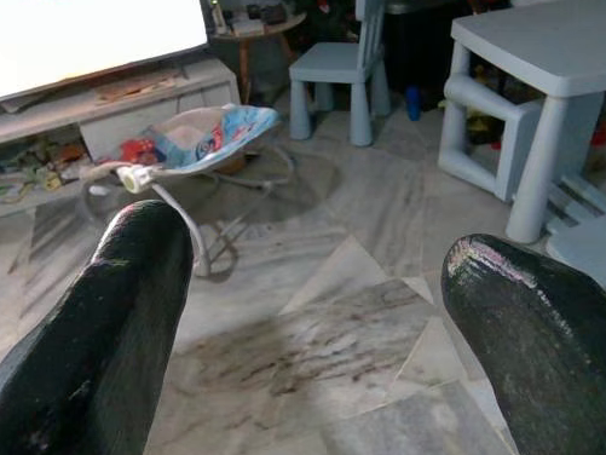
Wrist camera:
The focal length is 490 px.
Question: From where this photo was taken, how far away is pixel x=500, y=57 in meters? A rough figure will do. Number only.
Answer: 1.23

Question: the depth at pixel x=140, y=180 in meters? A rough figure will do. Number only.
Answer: 1.21

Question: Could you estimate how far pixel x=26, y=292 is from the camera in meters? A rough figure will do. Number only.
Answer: 1.36

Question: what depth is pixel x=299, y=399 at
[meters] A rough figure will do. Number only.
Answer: 1.03

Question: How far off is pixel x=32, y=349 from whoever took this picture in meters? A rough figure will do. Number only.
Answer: 0.06

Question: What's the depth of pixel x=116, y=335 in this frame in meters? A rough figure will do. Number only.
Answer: 0.06

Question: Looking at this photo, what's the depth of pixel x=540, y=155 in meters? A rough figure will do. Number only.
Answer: 1.18

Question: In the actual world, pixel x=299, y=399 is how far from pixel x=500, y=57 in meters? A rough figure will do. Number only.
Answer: 0.94

